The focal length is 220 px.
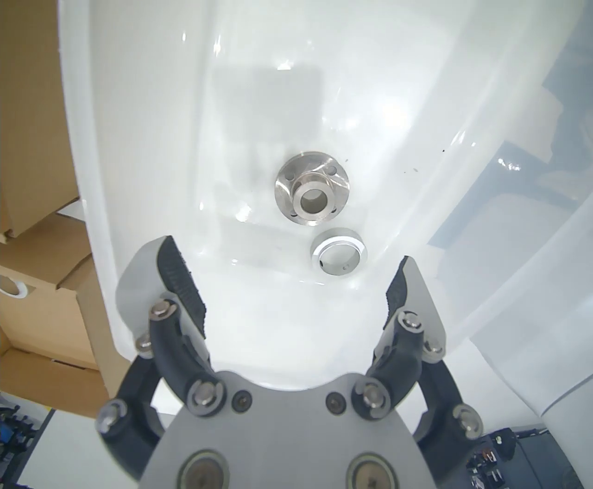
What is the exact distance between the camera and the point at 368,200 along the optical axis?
17.8 centimetres

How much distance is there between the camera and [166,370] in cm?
6.5

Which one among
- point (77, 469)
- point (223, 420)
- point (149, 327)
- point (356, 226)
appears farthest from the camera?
point (77, 469)

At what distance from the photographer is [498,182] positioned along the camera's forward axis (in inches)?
7.06

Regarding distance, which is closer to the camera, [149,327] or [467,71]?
[149,327]

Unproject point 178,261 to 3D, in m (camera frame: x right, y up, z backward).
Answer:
(-0.054, -0.007, -0.108)

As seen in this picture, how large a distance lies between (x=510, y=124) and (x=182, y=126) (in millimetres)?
231

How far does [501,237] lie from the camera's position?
229 millimetres

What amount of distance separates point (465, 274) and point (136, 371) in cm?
32.6

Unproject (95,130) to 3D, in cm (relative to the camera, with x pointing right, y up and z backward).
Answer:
(-13.6, 8.2, -14.6)

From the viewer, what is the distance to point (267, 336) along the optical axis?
0.288 m

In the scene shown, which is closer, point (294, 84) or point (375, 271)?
point (294, 84)

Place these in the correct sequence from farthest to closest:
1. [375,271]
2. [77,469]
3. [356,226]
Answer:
[77,469] → [375,271] → [356,226]

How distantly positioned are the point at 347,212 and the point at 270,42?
4.89 inches

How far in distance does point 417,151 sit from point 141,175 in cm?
20.7

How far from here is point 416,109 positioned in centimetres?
14.1

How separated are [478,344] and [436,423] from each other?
0.813ft

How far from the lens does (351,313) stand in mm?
263

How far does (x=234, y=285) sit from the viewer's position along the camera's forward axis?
0.234 meters

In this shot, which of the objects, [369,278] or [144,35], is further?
[369,278]

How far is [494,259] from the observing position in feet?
0.759

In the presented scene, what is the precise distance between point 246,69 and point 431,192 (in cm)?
16.0

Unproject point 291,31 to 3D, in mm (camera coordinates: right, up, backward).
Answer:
(1, 123, -119)
